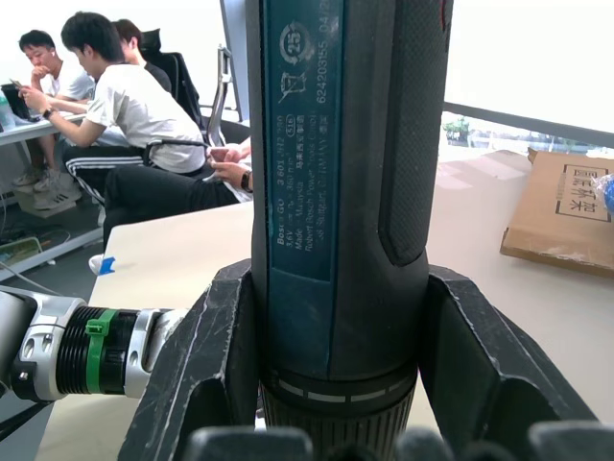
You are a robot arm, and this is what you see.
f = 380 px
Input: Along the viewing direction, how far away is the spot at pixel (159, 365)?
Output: 2.3 inches
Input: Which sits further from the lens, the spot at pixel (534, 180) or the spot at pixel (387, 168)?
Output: The spot at pixel (534, 180)
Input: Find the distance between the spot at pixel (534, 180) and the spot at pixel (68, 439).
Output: 27.1 inches
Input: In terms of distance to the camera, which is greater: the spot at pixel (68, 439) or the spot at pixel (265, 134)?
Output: The spot at pixel (68, 439)
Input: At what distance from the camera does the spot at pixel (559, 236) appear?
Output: 17.6 inches
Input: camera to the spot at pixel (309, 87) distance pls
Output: 2.3 inches
